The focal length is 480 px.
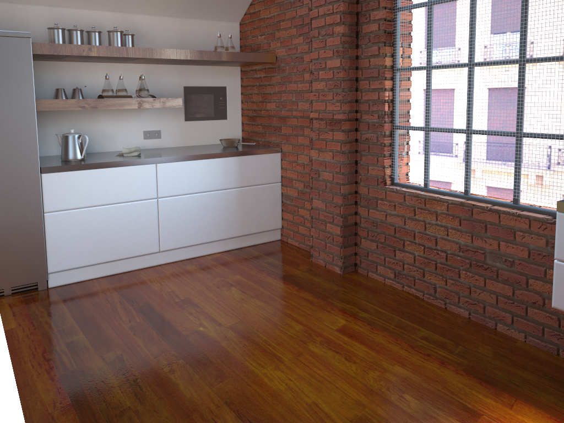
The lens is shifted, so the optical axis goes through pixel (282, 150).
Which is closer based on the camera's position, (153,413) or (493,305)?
(153,413)

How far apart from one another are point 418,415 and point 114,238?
8.12ft

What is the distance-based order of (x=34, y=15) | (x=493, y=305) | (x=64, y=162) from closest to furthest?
(x=493, y=305)
(x=64, y=162)
(x=34, y=15)

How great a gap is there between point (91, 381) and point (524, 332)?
7.33ft

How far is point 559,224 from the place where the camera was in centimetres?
208

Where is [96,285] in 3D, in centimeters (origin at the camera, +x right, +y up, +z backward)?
(-133, -97, -346)

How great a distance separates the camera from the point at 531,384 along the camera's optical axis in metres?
2.23

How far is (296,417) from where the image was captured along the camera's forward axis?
2015 mm

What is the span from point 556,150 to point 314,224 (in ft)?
11.7

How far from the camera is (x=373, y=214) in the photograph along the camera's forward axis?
3.49 meters

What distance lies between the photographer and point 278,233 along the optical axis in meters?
4.50

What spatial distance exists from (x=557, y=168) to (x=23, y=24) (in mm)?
5760

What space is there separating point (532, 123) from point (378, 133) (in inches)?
135

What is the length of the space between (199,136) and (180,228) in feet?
3.64

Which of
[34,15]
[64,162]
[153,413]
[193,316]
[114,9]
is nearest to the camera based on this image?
[153,413]

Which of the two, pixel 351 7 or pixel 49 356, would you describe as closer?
pixel 49 356

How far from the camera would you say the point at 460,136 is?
21.5 ft

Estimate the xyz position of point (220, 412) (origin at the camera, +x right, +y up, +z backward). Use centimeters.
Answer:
(-26, -111, -205)

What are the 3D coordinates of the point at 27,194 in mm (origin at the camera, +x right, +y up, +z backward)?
(-1718, -298, -3269)

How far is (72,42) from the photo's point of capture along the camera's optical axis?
11.9 ft

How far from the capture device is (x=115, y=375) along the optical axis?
7.65 ft

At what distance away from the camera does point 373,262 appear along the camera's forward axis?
139 inches

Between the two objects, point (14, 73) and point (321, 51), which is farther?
point (321, 51)
